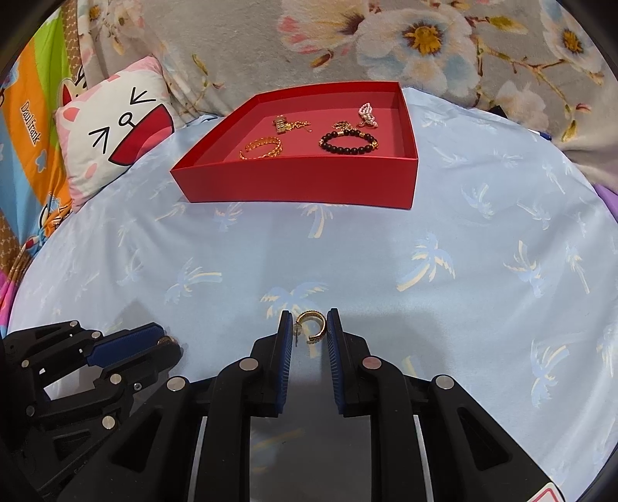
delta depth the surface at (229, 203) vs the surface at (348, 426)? 13.6 centimetres
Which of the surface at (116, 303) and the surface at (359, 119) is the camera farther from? The surface at (359, 119)
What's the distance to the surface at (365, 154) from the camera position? 24.1 centimetres
